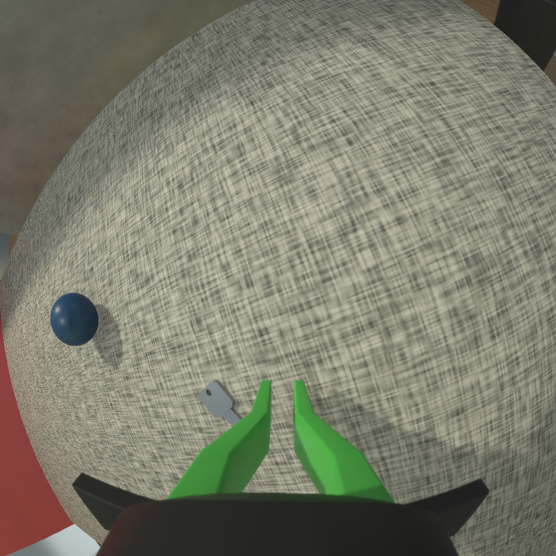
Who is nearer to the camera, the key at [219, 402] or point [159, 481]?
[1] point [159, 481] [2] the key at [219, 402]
2
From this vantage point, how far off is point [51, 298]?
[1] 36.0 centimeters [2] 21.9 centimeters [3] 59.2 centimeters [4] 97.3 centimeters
2
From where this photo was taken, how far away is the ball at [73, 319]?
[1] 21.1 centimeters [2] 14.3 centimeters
2
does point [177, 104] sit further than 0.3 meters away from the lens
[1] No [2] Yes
1
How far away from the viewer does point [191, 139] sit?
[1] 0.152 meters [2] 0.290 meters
1
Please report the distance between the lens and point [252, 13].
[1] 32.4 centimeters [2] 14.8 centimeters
2
